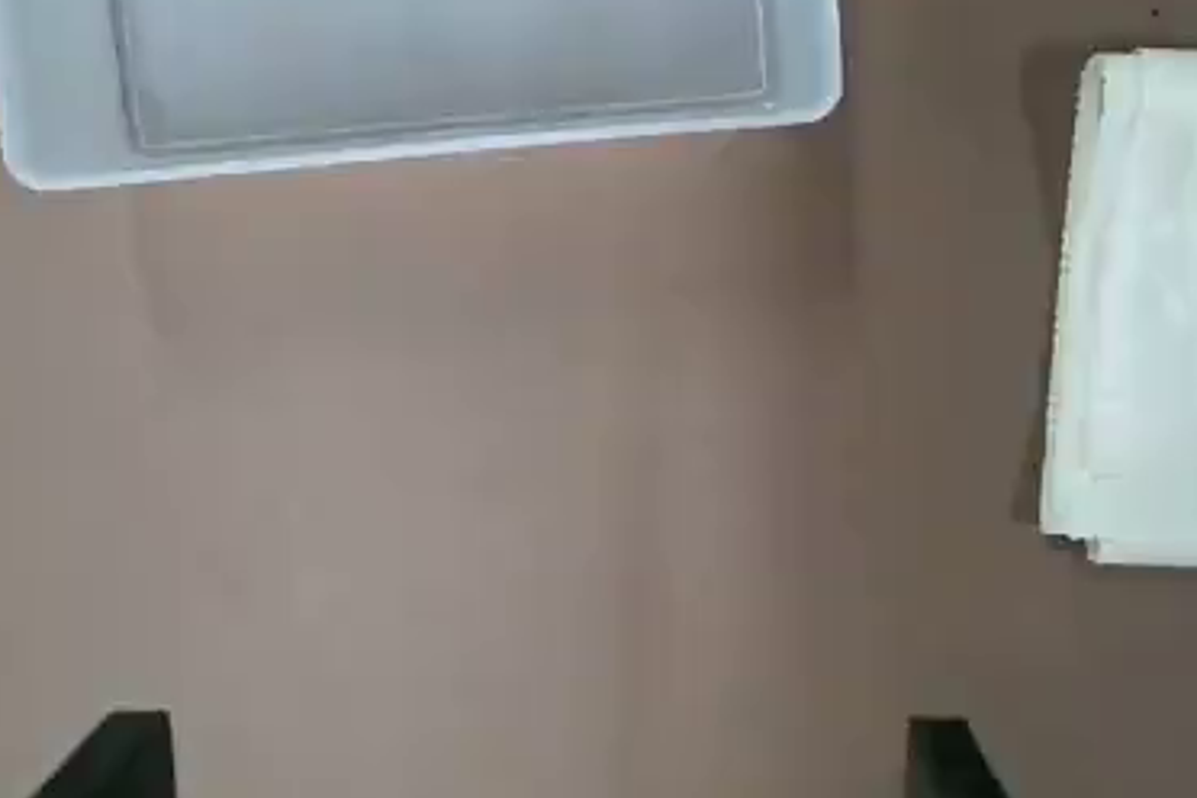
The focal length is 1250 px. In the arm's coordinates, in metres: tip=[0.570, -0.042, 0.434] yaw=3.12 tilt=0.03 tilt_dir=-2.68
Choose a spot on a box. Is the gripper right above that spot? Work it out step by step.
Box: pixel (419, 139)
Spot straight below the gripper: (589, 335)
Offset right in the picture ≈ -0.065 m
Offset up in the picture ≈ 0.089 m
Picture right, in the arm's axes = (cos(yaw), sin(yaw)) = (cos(3.12), sin(3.12)) = (-1.000, 0.022)
Picture up, in the arm's axes = (-sin(yaw), cos(yaw)) = (-0.022, -1.000)
Move = offset right · picture right + offset up · picture up = -0.065 · (-1.000, 0.022) + 0.089 · (-0.022, -1.000) = (0.063, -0.090) m
Goal = tip + move = (0.570, -0.042) + (0.063, -0.090) = (0.633, -0.132) m
Length of the move = √(0.063² + (-0.090)²) = 0.110 m
Lined up (within 0.02 m)? 0.110 ≥ 0.02, so no
